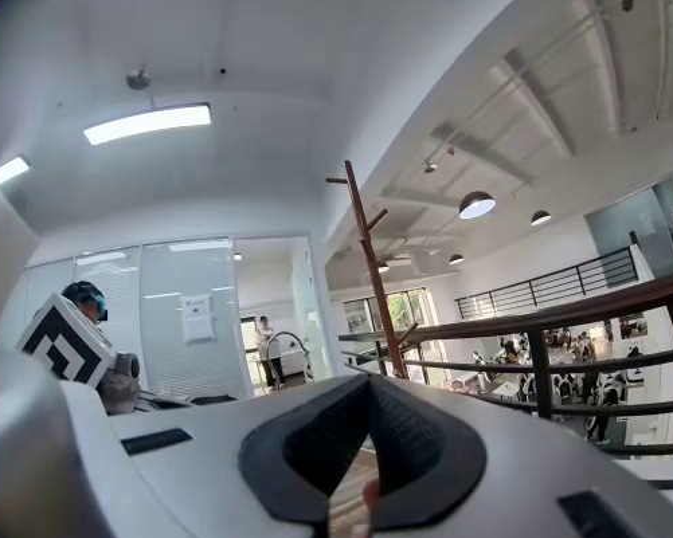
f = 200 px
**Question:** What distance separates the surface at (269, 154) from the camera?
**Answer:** 9.0ft

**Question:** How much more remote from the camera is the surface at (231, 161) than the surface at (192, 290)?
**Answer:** 1.8ft

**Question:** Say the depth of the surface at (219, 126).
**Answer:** 7.0ft

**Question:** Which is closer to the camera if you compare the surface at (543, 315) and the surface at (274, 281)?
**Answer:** the surface at (543, 315)

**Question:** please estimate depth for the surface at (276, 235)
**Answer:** 8.3ft

